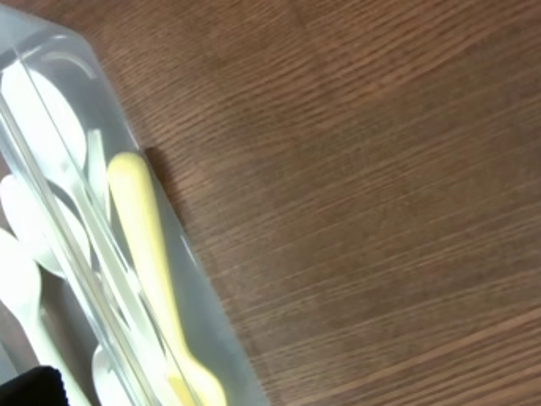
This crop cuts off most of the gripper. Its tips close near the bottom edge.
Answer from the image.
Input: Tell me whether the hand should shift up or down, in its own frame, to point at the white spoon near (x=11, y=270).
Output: down
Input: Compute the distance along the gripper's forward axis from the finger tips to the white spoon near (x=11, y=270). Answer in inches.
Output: 6.1 in
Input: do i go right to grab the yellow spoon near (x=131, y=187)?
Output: no
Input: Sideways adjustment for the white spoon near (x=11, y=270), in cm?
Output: left by 15.9 cm
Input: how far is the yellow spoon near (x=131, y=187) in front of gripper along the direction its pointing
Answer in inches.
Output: 6.1 in
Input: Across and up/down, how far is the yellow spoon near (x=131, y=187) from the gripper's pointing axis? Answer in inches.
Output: left by 3.5 in / down by 0.9 in
